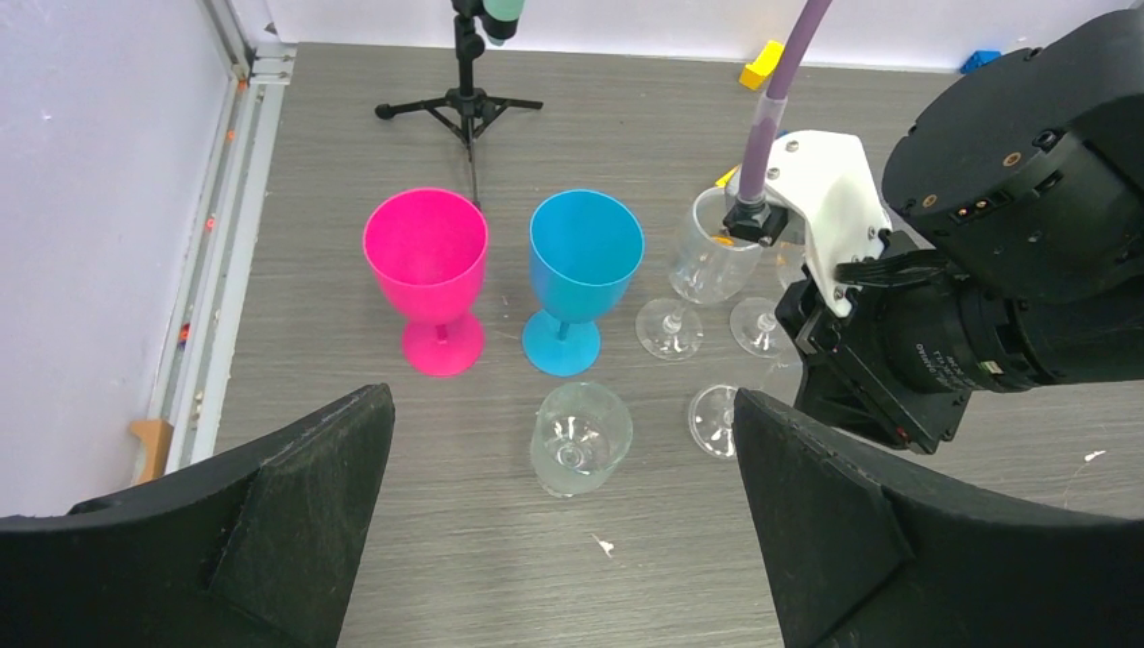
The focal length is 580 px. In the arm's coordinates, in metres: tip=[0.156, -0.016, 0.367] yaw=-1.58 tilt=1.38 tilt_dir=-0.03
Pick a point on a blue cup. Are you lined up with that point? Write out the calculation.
Blue cup: pixel (586, 235)
Where the gripper would land if it went straight down: (516, 566)
Offset right in the picture ~ 0.042 m
Offset up in the picture ~ 0.231 m
Picture right, in the arm's axes = (cos(yaw), sin(yaw)) = (cos(-1.58), sin(-1.58)) = (-0.009, -1.000)
Picture up, in the arm's axes = (-sin(yaw), cos(yaw)) = (1.000, -0.009)
Move = offset right * picture right + offset up * picture up = 0.042 * (-0.009, -1.000) + 0.231 * (1.000, -0.009) = (0.231, -0.044) m
Target = tip + move = (0.156, -0.016) + (0.231, -0.044) = (0.387, -0.060) m
Length of the move = sqrt(0.231**2 + (-0.044)**2) = 0.235 m
Lined up (within 0.02 m)? 0.235 >= 0.02, so no
